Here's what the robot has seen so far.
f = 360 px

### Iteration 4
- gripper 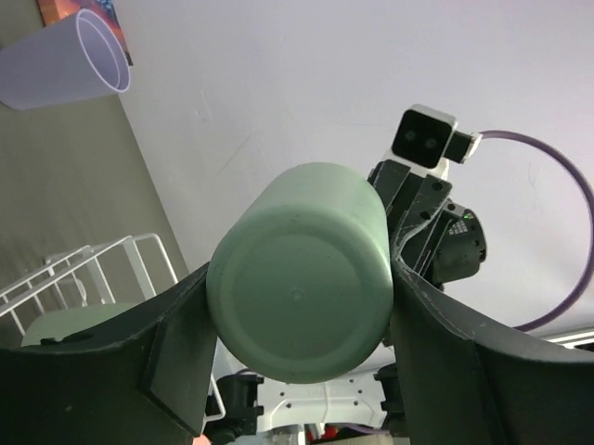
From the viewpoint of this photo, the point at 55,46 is 370 mm away.
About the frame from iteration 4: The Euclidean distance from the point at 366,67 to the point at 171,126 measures 392 mm.

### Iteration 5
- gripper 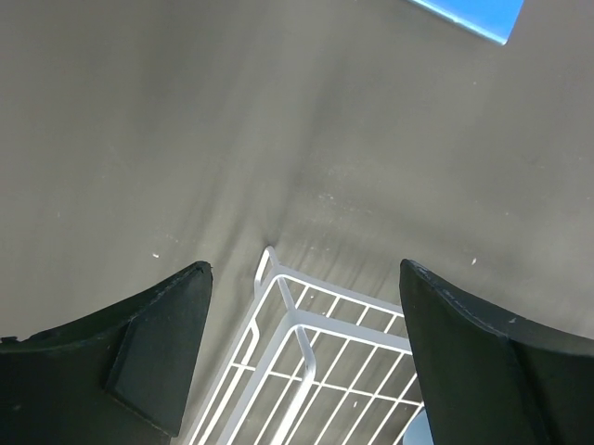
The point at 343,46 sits 244 mm from the camera.
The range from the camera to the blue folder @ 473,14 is 239 mm.

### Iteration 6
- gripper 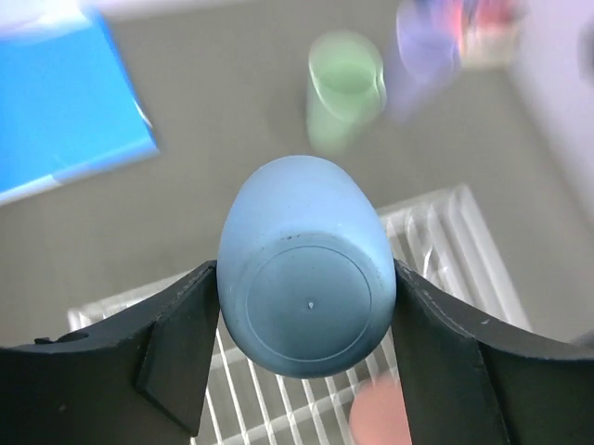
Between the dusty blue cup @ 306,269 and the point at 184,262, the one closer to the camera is the dusty blue cup @ 306,269.
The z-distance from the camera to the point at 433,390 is 90 mm.
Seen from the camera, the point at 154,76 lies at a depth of 528 mm.

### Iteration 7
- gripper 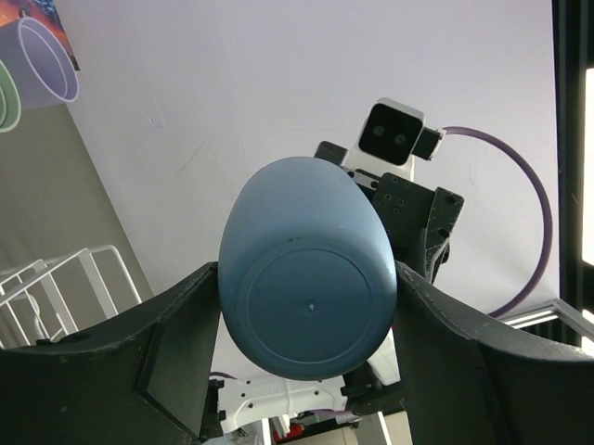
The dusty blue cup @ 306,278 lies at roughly 106 mm from the camera.
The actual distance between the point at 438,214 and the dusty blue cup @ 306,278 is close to 169 mm.
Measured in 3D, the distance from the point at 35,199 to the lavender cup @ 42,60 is 183 mm.
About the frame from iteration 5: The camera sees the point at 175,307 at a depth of 110 mm.

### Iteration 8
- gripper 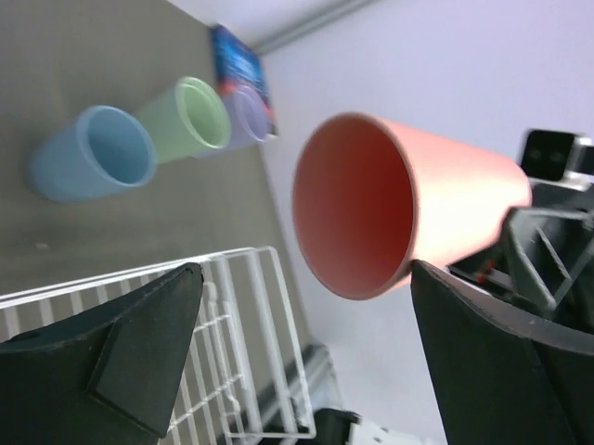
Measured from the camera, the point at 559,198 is 263 mm away.
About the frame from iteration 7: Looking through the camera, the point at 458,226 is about 812 mm away.

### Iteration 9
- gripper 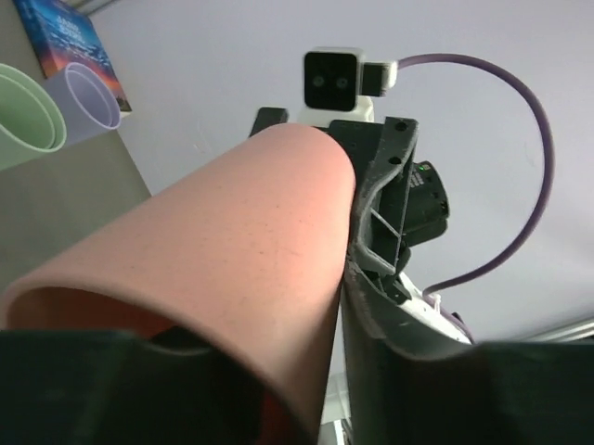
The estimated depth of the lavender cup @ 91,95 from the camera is 485 mm.
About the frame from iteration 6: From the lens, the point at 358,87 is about 459 mm away.
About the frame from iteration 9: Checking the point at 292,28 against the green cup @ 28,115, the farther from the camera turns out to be the point at 292,28.
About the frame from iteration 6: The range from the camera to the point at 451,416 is 79 mm.
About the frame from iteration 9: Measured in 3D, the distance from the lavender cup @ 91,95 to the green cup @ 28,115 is 128 mm.
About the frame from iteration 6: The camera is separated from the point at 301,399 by 441 mm.
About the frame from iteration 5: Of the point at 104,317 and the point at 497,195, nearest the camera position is the point at 104,317.
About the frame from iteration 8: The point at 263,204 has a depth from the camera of 771 mm.
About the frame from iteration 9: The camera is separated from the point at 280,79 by 710 mm.
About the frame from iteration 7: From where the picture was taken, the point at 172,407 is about 90 mm away.
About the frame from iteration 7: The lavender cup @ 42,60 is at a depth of 418 mm.
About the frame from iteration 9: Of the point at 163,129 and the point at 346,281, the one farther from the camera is the point at 163,129.
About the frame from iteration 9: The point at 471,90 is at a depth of 687 mm.
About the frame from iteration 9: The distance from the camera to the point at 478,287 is 775 mm.
